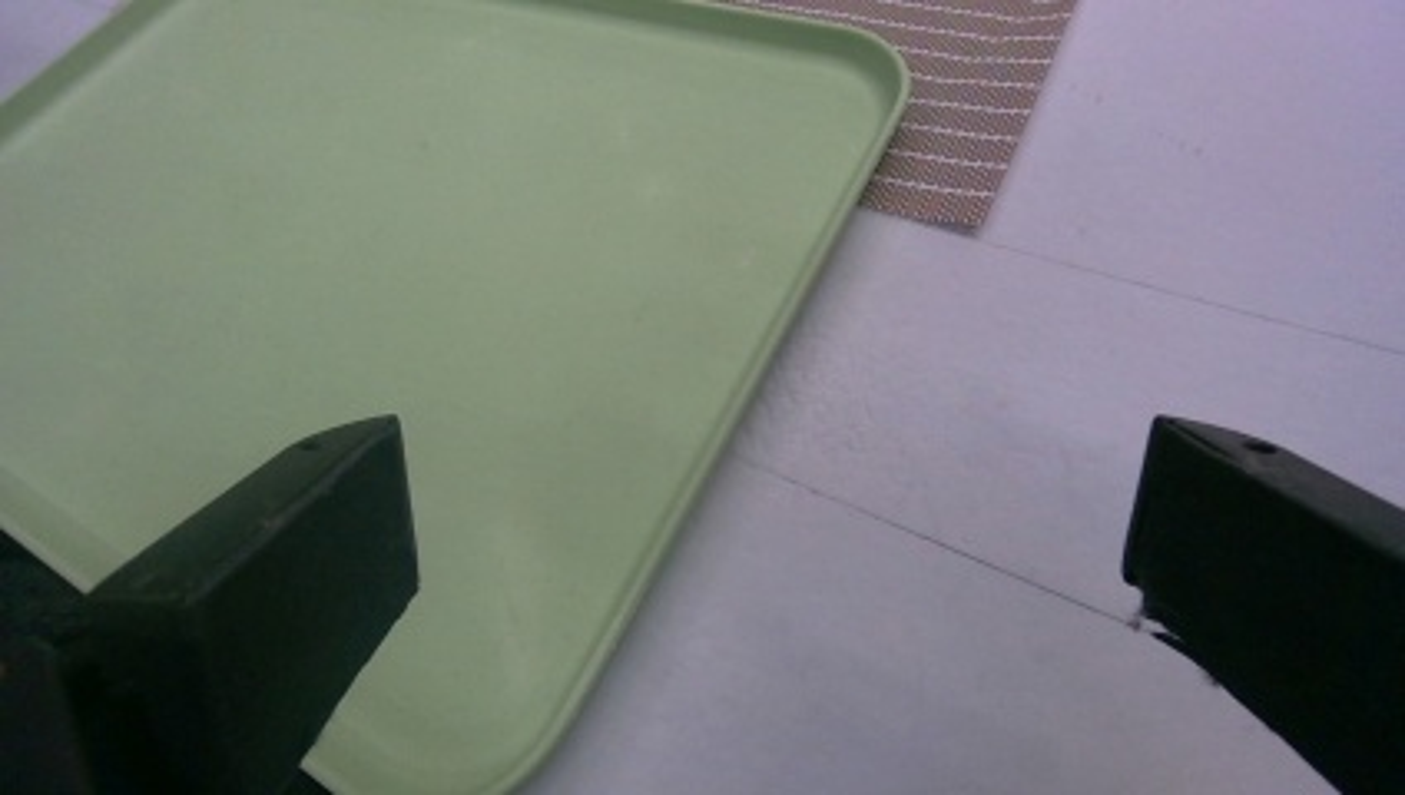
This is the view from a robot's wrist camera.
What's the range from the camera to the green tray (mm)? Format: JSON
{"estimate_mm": 238}
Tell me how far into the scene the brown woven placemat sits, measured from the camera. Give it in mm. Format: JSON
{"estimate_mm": 248}
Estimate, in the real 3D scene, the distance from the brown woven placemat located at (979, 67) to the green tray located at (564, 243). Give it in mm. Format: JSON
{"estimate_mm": 155}
